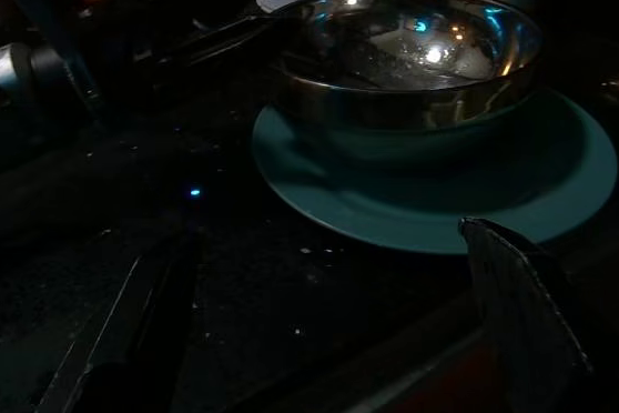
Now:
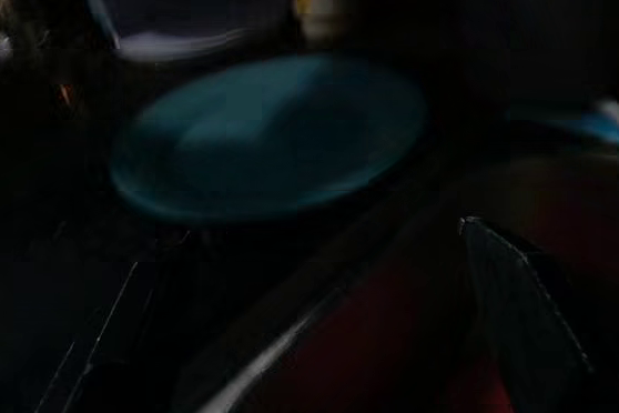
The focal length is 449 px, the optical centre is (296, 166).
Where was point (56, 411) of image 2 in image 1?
on the gripper
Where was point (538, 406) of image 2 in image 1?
on the gripper
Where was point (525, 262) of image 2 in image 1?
on the gripper
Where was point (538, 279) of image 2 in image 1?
on the gripper
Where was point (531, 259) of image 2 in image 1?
on the gripper
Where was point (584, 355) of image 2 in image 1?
on the gripper
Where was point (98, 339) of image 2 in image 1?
on the gripper
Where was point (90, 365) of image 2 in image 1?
on the gripper
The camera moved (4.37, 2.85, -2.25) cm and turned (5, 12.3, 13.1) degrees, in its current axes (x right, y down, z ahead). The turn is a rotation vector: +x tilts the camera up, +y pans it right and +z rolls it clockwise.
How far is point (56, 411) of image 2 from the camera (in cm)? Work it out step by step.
In image 1: it moves with the camera, so can't triangulate
Estimated depth ~ 6.0 cm
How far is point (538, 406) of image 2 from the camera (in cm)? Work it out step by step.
In image 1: it moves with the camera, so can't triangulate
Estimated depth ~ 7.6 cm
